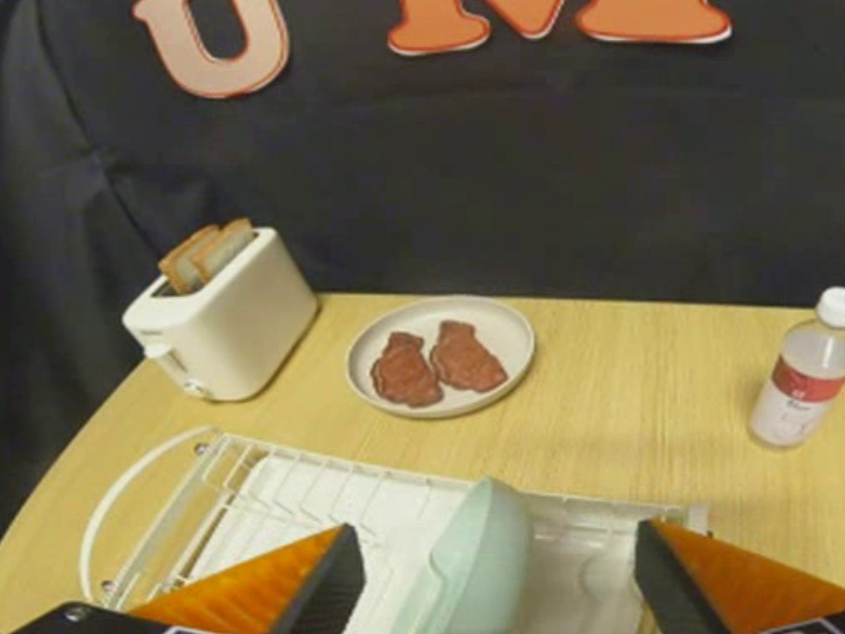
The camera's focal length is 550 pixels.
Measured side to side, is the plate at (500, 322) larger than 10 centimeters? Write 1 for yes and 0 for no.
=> 1
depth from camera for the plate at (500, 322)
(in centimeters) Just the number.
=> 62.4
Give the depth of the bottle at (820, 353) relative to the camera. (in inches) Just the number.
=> 13.6
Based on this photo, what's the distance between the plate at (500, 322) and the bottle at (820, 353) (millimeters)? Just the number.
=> 359
